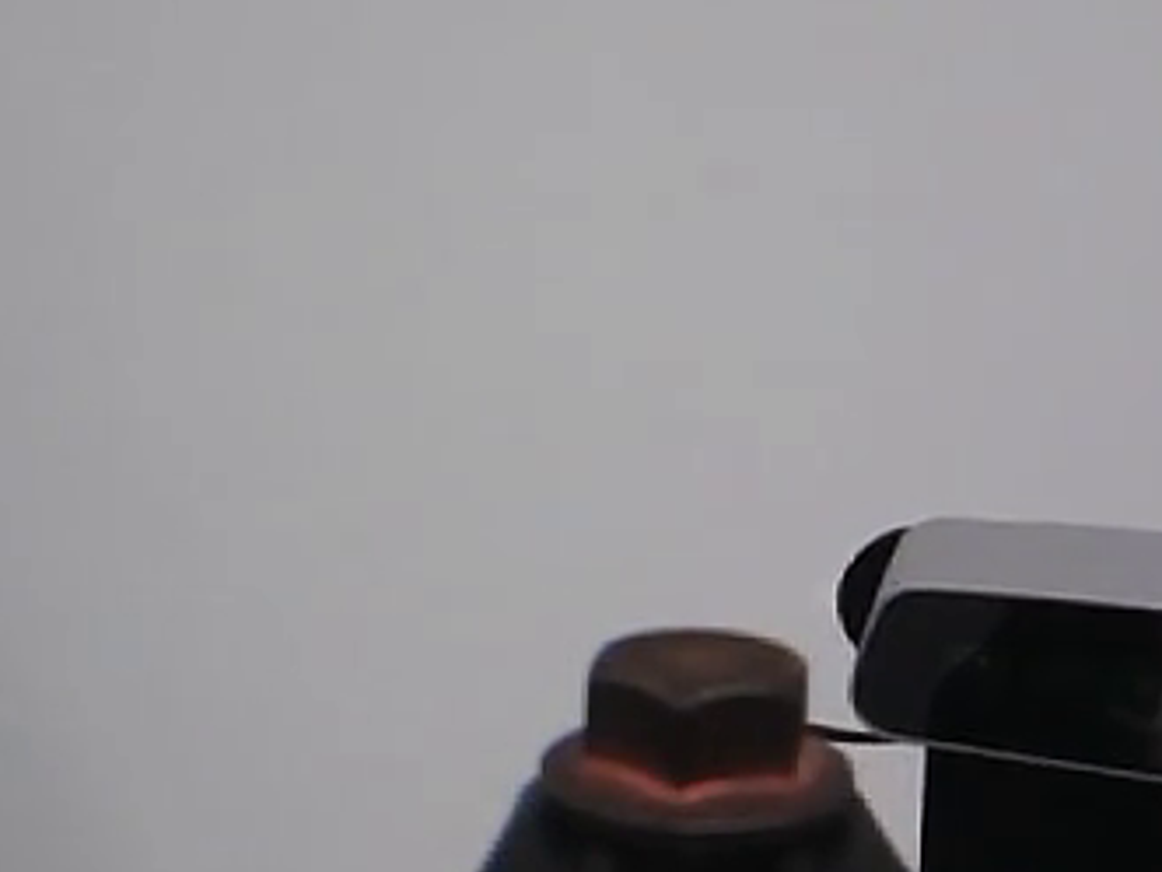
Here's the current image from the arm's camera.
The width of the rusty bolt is 0.014 meters.
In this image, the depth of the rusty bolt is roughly 0.106 meters.
